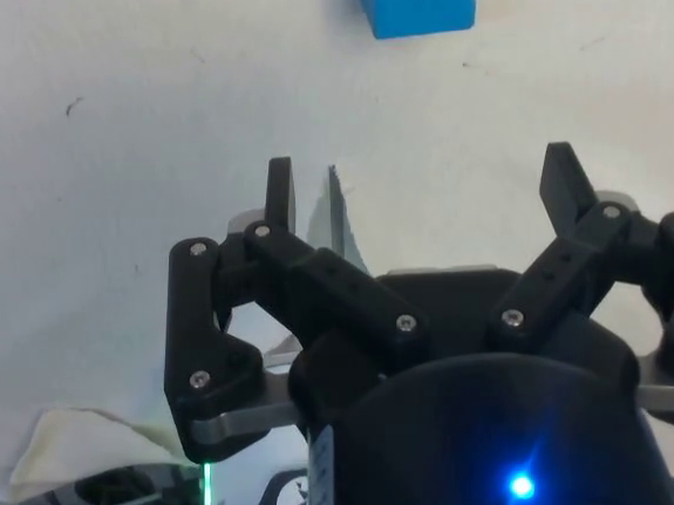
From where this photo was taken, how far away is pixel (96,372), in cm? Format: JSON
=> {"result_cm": 55.8}
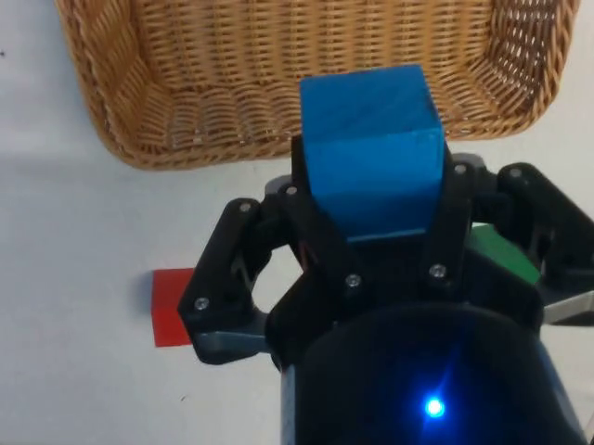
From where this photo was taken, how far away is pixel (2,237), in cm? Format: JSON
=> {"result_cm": 46.3}
